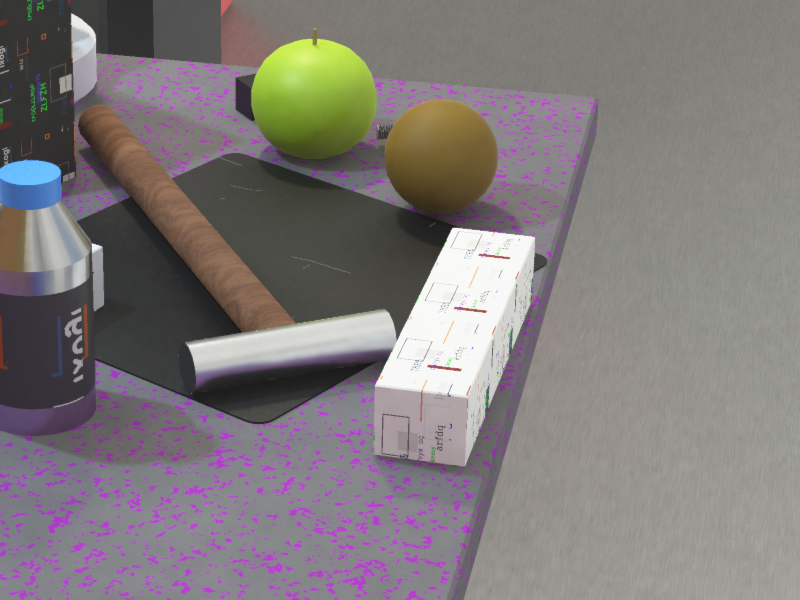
Need to know if the ball located at (441, 156) is further from the camera than the box located at (454, 348).
Options: Yes | No
Answer:
Yes
Need depth of the spot at pixel (120, 161) from the camera.
Options: 157 centimeters | 88 centimeters | 279 centimeters
Answer:
157 centimeters
Under 250 centimeters from the camera, the hammer located at (231, 283)?
Options: No | Yes
Answer:
Yes
Is it the case that the spot at pixel (648, 121) is closer to the camera than the spot at pixel (368, 411)?
Options: No | Yes
Answer:
No
Estimate the camera's range to the bottle located at (43, 306).
Options: 128 centimeters | 68 centimeters
Answer:
128 centimeters
Along the camera's viewing axis, how much farther is the spot at pixel (374, 58) than the spot at pixel (55, 407)?
Options: 44 centimeters | 267 centimeters | 80 centimeters | 146 centimeters
Answer:
267 centimeters
